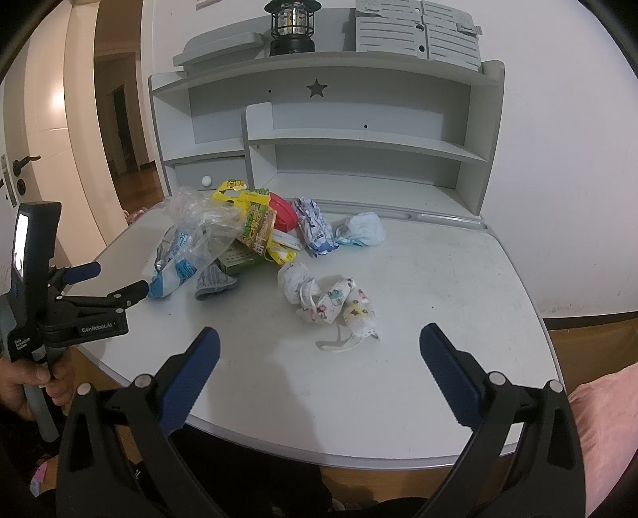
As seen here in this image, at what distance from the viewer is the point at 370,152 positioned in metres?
0.544

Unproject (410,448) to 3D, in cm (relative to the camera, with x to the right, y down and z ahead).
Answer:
(7.5, 15.2, 14.7)

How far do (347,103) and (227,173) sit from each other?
32.3 cm

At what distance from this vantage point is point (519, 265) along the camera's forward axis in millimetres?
675

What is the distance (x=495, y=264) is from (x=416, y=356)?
0.755ft

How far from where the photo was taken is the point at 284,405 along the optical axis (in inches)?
7.23

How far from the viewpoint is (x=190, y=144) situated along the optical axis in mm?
571

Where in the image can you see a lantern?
(293, 26)

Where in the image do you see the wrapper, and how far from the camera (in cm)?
(175, 271), 27.0 cm

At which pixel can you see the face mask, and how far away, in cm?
(347, 307), 24.0 cm

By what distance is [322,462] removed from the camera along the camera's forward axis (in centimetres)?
14.5

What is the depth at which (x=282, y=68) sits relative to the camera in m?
0.432

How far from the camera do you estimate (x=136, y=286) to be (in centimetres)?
18.5

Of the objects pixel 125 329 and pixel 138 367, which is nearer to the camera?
pixel 125 329

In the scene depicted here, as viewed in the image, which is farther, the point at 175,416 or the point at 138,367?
the point at 138,367

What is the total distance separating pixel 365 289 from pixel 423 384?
0.134 m

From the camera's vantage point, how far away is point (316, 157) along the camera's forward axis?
1.891 ft

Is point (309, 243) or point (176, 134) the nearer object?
point (309, 243)

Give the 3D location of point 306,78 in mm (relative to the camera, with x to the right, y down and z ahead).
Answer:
(-29, -427, 452)

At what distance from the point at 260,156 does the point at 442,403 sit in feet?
1.798
